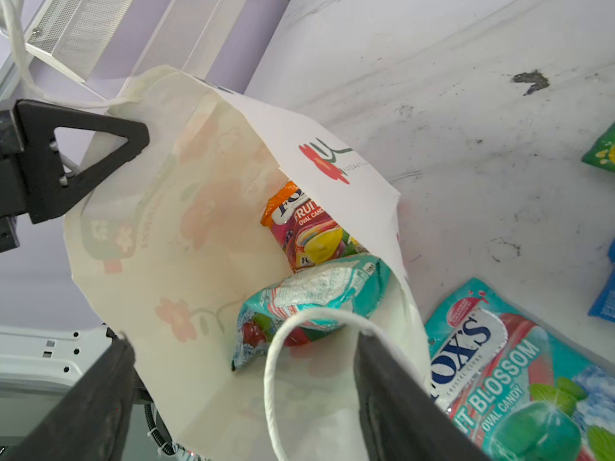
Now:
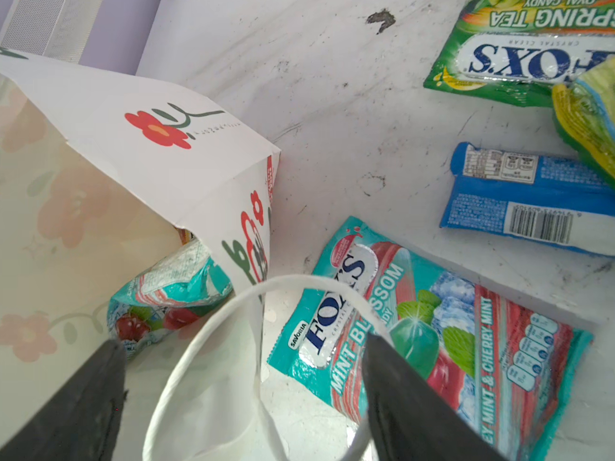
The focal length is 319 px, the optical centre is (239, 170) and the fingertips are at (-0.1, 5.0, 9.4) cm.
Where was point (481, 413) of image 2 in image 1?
out of view
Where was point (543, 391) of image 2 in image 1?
out of view
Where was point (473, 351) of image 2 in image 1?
out of view
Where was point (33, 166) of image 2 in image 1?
[190, 176]
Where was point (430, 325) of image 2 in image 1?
[570, 418]
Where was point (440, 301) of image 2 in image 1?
[586, 395]
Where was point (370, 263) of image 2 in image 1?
[497, 333]
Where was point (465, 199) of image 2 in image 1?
out of view
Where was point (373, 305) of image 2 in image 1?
[499, 377]
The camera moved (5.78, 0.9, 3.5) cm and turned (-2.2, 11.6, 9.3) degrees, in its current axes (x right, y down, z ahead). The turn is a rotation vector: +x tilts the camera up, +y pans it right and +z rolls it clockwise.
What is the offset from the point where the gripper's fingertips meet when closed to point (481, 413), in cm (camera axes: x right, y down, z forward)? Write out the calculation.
In image 1: out of view, so can't triangulate
Depth ≈ 17.9 cm
Right of the camera ≈ 13.6 cm
Down from the camera ≈ 12.8 cm
From the fingertips = (right, down, depth) - fingertips = (13.6, 12.8, 17.9) - (-0.1, 5.0, 9.4) = (13.7, 7.8, 8.5) cm
Between the fingers? no
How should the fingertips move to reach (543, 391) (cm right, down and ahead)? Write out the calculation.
In image 1: out of view, so can't triangulate
Depth ≈ 17.5 cm
Right of the camera ≈ 16.7 cm
Down from the camera ≈ 11.4 cm
From the fingertips = (right, down, depth) - fingertips = (16.7, 11.4, 17.5) - (-0.1, 5.0, 9.4) = (16.8, 6.4, 8.1) cm
Between the fingers? no
